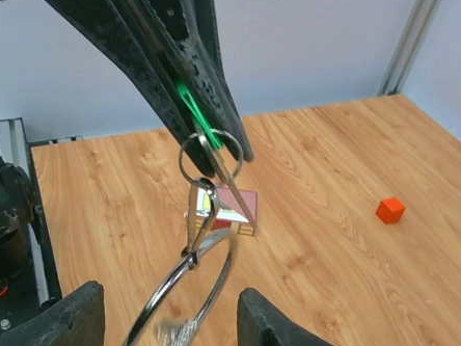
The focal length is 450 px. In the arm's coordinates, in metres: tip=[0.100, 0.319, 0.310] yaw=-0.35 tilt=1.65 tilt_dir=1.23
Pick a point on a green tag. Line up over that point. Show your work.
Green tag: pixel (184, 91)
Where the gripper would land: below the image
Offset right in the image ≈ 0.000 m
Offset up in the image ≈ 0.016 m
Image right, in the arm's axes = (cos(yaw), sin(yaw)) = (cos(-0.35), sin(-0.35)) = (0.939, -0.343)
Image up, in the arm's axes = (-sin(yaw), cos(yaw)) = (0.343, 0.939)
Move = offset right * image right + offset up * image up = 0.000 * (0.939, -0.343) + 0.016 * (0.343, 0.939) = (0.005, 0.015) m
Target = tip + move = (0.100, 0.319) + (0.005, 0.015) = (0.105, 0.334) m
Distance to move = sqrt(0.005^2 + 0.015^2) = 0.016 m
Lined up to begin with (within 0.02 m)? 0.016 < 0.02, so yes
